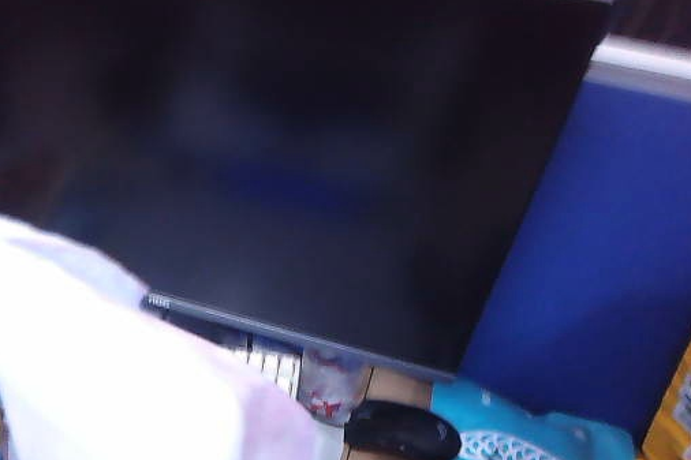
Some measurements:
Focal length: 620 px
[request] What's the mouse at x=387, y=427's width?
[reply] 5.4 centimeters
[request] Please tell me the depth of the mouse at x=387, y=427 as seen from the camera.
[reply] 67.6 centimeters
[request] Next: overall length of the mouse at x=387, y=427.
[reply] 12.2 centimeters
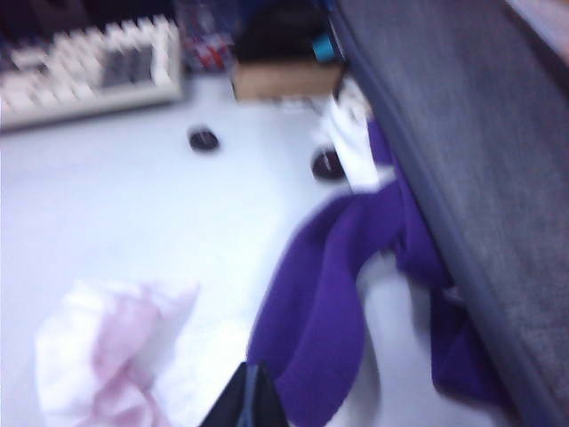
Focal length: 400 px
[request] Please tell me the depth of the mouse at x=204, y=140 as seen from the camera.
[reply] 38.0 centimeters
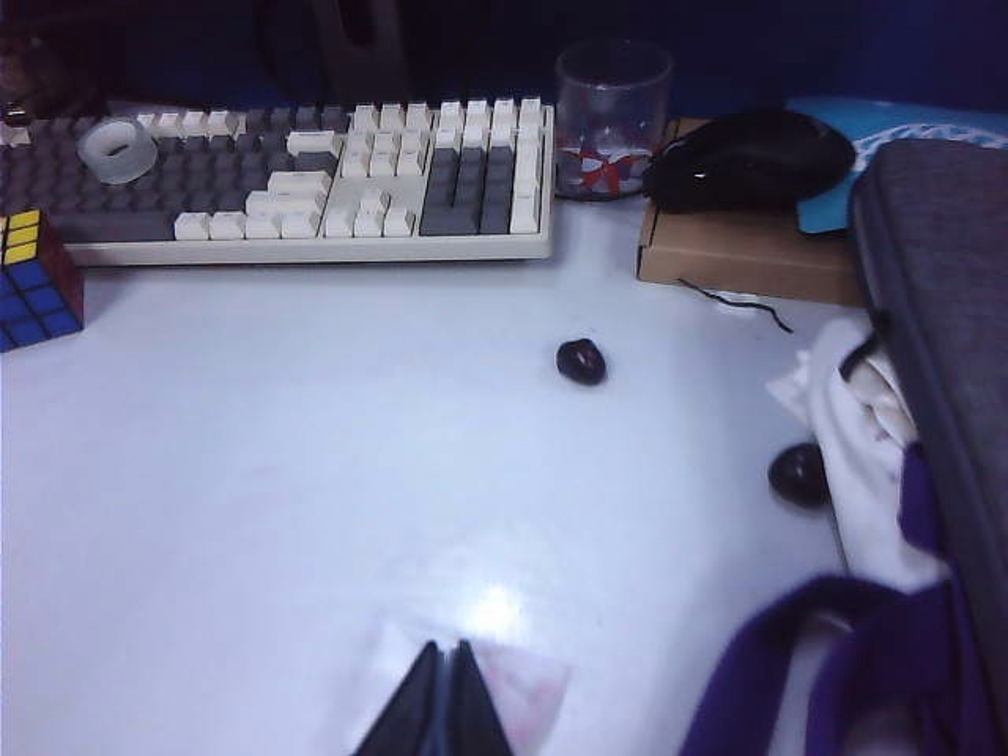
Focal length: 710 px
[request] Please tell me the depth of the mouse at x=753, y=158 as seen from the camera.
[reply] 42.5 centimeters
